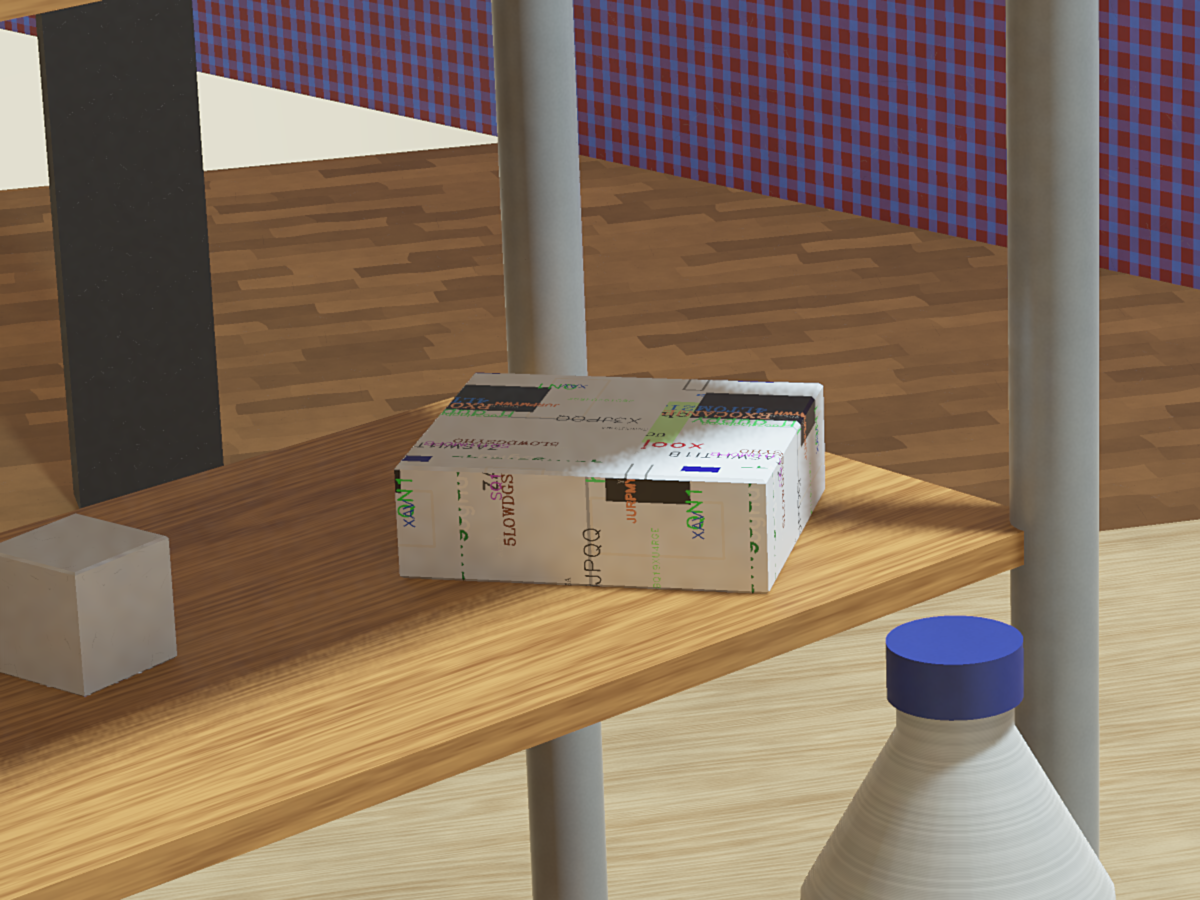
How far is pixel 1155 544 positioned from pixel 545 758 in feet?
1.458

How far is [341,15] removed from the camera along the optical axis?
231.53 inches

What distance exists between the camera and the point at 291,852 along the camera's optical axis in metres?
1.335

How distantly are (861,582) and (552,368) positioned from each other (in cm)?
18.1

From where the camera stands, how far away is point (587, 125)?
5581mm

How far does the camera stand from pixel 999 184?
200.52 inches

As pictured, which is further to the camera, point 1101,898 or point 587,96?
point 587,96

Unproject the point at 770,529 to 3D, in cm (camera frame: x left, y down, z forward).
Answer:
(-3.9, 1.8, 98.9)

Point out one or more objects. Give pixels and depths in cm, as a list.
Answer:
- box [612, 482]: 99.0 cm

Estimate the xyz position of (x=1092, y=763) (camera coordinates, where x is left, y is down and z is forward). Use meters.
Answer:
(-0.120, 0.076, 1.045)

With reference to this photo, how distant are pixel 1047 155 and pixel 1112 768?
0.422 m

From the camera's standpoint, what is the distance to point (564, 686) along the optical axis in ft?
3.086

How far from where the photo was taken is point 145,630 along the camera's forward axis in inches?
37.64

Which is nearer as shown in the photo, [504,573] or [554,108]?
[504,573]

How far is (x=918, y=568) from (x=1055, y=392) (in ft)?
0.174

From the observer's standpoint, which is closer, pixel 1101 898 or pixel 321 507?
pixel 1101 898

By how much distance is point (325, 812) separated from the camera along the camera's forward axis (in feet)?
2.934

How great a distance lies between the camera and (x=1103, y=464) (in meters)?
4.336
